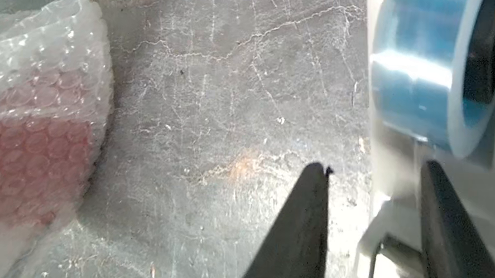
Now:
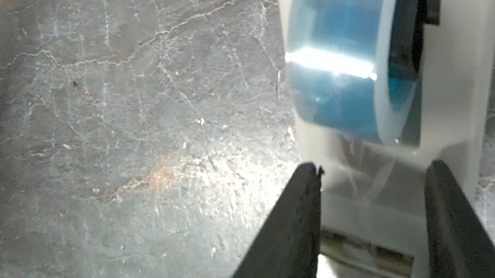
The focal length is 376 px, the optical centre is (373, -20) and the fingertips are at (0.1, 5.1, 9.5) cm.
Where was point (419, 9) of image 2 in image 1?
out of view
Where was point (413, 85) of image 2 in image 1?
[489, 106]
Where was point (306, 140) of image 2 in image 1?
[378, 147]
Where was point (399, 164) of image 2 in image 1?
[469, 184]
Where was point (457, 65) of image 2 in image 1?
out of view
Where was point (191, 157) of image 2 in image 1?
[269, 153]
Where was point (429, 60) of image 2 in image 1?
out of view
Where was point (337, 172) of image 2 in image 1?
[405, 183]
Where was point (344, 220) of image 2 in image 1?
[408, 232]
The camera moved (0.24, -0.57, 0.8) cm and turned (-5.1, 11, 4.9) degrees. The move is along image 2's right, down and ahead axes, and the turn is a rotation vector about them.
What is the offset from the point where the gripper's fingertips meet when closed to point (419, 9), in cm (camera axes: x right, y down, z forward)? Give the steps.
In image 1: out of view, so can't triangulate
Estimated depth: about 8.2 cm
Right of the camera = (x - centre x) * depth / focal length = (419 - 373) * 8.2 / 376 = 1.0 cm
Down from the camera = (y - centre y) * depth / focal length = (9 - (-20)) * 8.2 / 376 = 0.6 cm
From the fingertips = (right, down, depth) - fingertips = (1.0, 0.6, 8.2) - (0.1, 5.1, 9.5) = (0.9, -4.5, -1.3) cm
Between the fingers? no
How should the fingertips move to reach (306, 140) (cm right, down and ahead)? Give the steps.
In image 1: (378, 147)
Lens distortion: small
Corrected for the turn = (378, 147) rotated by (5.1, -11, -4.9) degrees = (319, 112)
Parallax in y = 112 - 140 = -28 px
Pixels from centre = 112 - (-20) = 132 px
Depth = (focal length * move down - pixels from centre * move ahead) / parallax = (376 * (-0.57) - 132 * 0.8) / (-28) = (-214.32 - 105.6) / (-28) = -319.92 / (-28) = 11.4 cm
Right of the camera: about -2.0 cm
Down from the camera: about 4.6 cm
From the fingertips = (right, down, depth) - fingertips = (-2.0, 4.6, 11.4) - (0.1, 5.1, 9.5) = (-2.1, -0.5, 1.9) cm
Between the fingers? no
